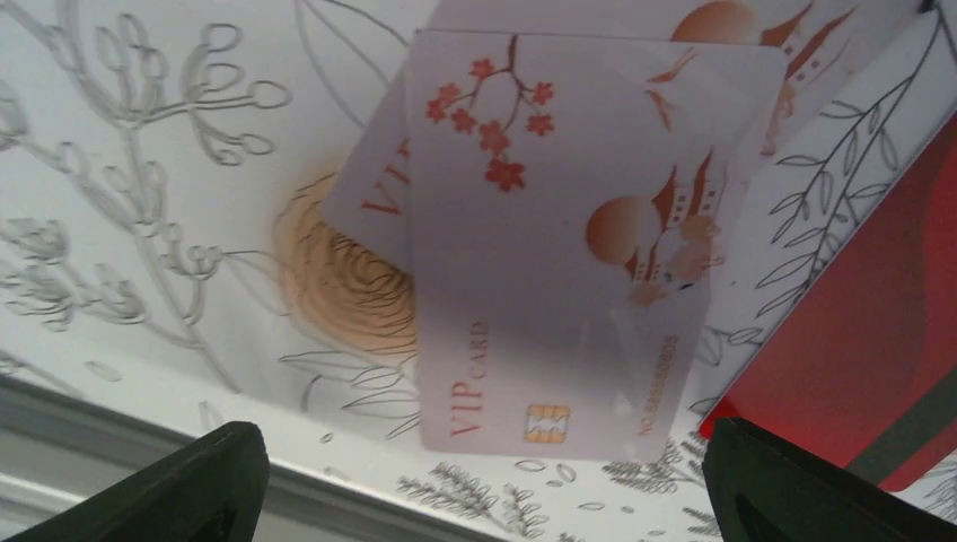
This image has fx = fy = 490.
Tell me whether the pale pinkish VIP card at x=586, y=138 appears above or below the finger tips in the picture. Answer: above
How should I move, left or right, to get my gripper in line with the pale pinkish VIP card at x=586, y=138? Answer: right
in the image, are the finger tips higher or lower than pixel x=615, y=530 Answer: higher
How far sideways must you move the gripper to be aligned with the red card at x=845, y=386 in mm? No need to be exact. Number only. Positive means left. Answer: -72
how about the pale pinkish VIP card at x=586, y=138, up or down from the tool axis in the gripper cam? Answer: up
